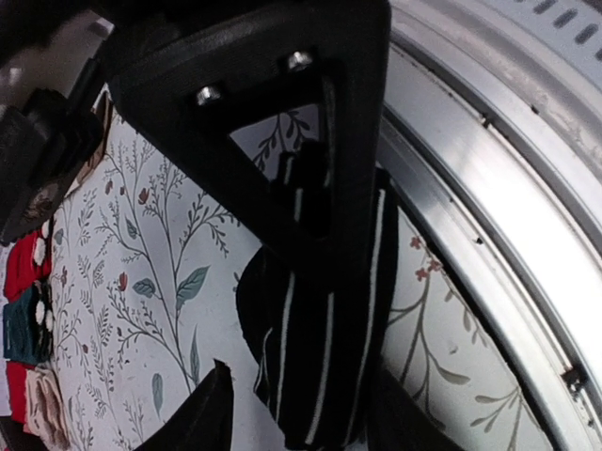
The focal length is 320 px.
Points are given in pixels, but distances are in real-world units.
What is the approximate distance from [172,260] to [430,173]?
0.13 m

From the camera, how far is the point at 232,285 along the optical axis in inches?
5.40

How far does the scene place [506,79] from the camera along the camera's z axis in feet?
0.31

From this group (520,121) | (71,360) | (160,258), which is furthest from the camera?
(71,360)

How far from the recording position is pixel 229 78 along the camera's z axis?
0.06m

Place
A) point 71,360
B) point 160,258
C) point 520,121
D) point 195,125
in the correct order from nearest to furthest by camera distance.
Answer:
point 195,125, point 520,121, point 160,258, point 71,360

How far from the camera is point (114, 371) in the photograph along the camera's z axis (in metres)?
0.17

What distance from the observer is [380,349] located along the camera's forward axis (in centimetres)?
9.2

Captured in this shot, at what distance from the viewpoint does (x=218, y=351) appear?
133 mm

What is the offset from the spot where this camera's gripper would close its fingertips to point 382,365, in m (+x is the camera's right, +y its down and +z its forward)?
(0.028, -0.003, 0.005)

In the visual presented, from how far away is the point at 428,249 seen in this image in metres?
0.10

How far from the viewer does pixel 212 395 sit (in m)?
0.07

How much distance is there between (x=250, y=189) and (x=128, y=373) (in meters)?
0.16

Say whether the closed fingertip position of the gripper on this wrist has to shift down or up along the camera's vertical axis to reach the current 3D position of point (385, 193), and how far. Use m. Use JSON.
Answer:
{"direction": "up", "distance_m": 0.060}

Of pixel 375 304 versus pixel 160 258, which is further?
pixel 160 258

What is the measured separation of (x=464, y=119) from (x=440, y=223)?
0.04 meters

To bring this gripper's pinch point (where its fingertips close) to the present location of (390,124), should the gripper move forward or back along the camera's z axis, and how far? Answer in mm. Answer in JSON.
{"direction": "forward", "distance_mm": 23}

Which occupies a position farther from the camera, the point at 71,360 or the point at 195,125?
the point at 71,360

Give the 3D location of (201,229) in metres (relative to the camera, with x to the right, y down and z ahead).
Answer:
(-0.048, 0.004, 0.154)

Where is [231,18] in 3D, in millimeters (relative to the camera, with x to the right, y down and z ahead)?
(-14, -42, 56)

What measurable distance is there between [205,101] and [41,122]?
5.2cm

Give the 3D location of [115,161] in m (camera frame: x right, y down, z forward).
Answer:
(-0.143, -0.047, 0.221)

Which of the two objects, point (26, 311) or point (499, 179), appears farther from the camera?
point (26, 311)

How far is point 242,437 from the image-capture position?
118 millimetres

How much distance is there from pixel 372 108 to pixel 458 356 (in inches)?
3.13

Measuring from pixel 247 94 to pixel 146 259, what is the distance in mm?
138

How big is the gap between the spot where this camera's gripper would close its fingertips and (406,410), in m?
0.04
